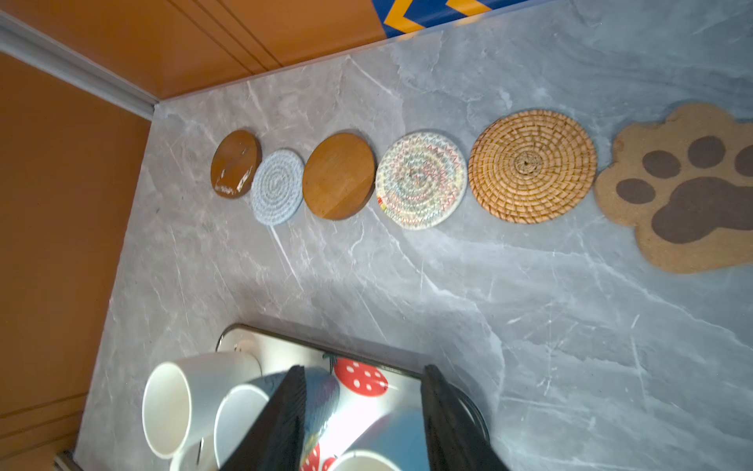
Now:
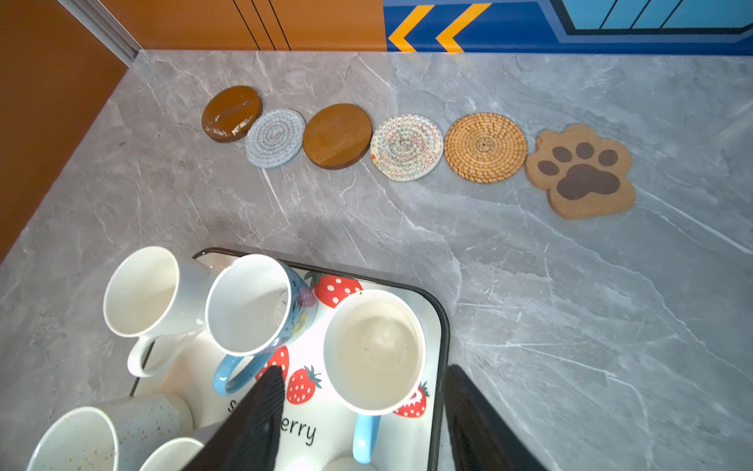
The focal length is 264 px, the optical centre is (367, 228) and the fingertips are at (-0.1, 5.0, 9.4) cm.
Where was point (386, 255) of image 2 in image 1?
[407, 329]
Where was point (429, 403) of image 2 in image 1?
out of view
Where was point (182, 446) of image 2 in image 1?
out of view
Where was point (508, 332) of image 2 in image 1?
[575, 444]
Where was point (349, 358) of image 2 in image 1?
out of view
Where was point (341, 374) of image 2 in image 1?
out of view
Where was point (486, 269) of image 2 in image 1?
[538, 351]
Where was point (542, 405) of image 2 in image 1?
out of view
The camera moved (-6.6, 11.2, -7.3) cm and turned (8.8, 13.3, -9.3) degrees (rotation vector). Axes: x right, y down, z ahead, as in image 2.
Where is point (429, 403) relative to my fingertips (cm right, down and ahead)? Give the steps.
Match in image 1: out of view, so can't triangulate
Depth by eye ≈ 27.0 cm
Right of the camera ≈ 6.3 cm
Down from the camera ≈ 16.8 cm
From the fingertips = (right, down, depth) − fingertips = (6.3, 16.8, 27.0) − (-0.1, 5.0, 9.4) = (6.4, 11.8, 17.6) cm
If I closed now, would that point be between the fingertips? no
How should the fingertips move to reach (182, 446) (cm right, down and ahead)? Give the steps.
Match in image 1: out of view, so can't triangulate
Depth by eye ≈ 22.6 cm
Right of the camera ≈ -15.8 cm
Down from the camera ≈ 17.5 cm
From the fingertips = (right, down, depth) − fingertips = (-15.8, 17.5, 22.6) − (-0.1, 5.0, 9.4) = (-15.7, 12.5, 13.2) cm
If I closed now, would that point be between the fingertips? no
